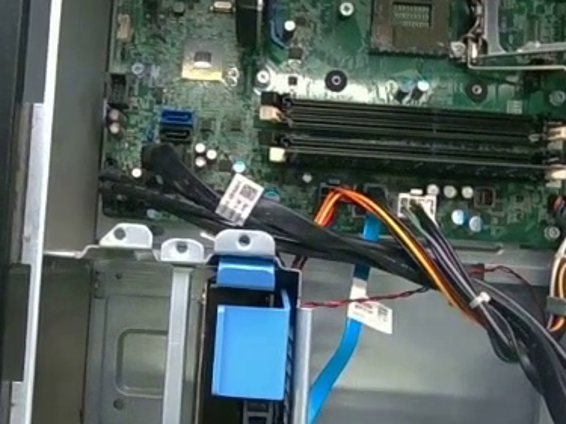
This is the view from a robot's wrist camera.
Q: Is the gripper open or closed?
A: I can't tell, because no gripper is clearly visible in the photo.
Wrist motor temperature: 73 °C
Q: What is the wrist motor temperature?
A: The wrist motor temperature is 73 °C.
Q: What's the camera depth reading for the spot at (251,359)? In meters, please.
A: The camera is 0.169 m from the spot at (251,359).
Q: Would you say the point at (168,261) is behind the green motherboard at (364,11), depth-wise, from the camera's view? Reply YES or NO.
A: NO.
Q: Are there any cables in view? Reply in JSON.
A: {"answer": "yes"}
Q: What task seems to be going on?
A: It looks like work on the inside of an opened computer.
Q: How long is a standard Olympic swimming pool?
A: A standard Olympic swimming pool is 50 metres long.
